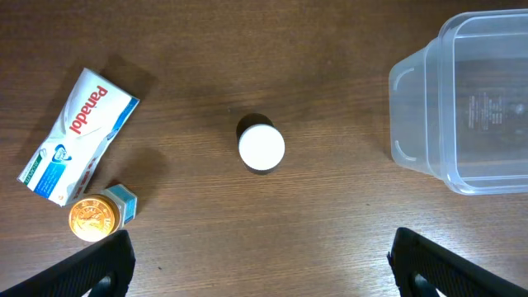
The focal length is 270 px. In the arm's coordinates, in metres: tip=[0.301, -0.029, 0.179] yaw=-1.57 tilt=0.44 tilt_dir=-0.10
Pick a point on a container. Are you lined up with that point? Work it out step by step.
Container: at (481, 111)
Spot straight below the gripper: (255, 177)
Offset right in the picture ≈ 0.252 m
Offset up in the picture ≈ 0.075 m
Picture right, in the arm's axes = (cos(yaw), sin(yaw)) = (cos(-1.57), sin(-1.57)) = (0.001, -1.000)
Picture up, in the arm's axes = (-sin(yaw), cos(yaw)) = (1.000, 0.001)
Move = offset right × picture right + offset up × picture up = 0.252 × (0.001, -1.000) + 0.075 × (1.000, 0.001) = (0.075, -0.252) m
Goal = tip + move = (0.301, -0.029) + (0.075, -0.252) = (0.376, -0.281) m
Length of the move = √(0.075² + (-0.252)²) = 0.263 m
Lined up (within 0.02 m)? 0.263 ≥ 0.02, so no
